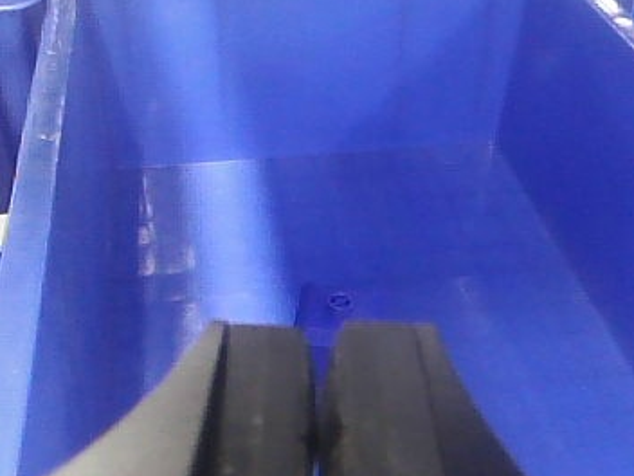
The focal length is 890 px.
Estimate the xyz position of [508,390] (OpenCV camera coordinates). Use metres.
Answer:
(0.110, 0.087, 0.521)

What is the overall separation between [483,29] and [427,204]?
0.14 metres

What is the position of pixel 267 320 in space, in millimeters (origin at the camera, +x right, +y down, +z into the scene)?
(-31, 51, 557)

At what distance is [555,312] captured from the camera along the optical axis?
572 mm

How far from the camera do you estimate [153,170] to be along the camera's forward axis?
2.217 feet

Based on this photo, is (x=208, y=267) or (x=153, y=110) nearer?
(x=208, y=267)

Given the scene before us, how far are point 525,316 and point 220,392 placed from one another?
486 millimetres

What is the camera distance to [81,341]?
416 millimetres

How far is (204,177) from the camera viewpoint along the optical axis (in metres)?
0.67

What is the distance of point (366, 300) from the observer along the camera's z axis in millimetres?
576

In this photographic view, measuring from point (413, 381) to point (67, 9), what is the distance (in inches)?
18.86

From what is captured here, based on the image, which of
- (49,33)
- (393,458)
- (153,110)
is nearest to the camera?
(393,458)

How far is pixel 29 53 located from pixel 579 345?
37.4 cm

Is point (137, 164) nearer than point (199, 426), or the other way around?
point (199, 426)

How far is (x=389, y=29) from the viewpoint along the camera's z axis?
2.108 ft

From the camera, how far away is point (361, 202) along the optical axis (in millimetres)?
655

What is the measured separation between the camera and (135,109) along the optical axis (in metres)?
0.65

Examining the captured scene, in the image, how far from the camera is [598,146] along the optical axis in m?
0.55

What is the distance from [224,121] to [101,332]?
0.754 feet

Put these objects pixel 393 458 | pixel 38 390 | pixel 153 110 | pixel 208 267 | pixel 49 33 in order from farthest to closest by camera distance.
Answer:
1. pixel 153 110
2. pixel 208 267
3. pixel 49 33
4. pixel 38 390
5. pixel 393 458

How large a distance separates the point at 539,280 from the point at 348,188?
0.16 meters

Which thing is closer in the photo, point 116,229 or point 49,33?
point 49,33

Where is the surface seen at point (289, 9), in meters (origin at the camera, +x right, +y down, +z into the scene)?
(-0.020, -0.162, 0.621)
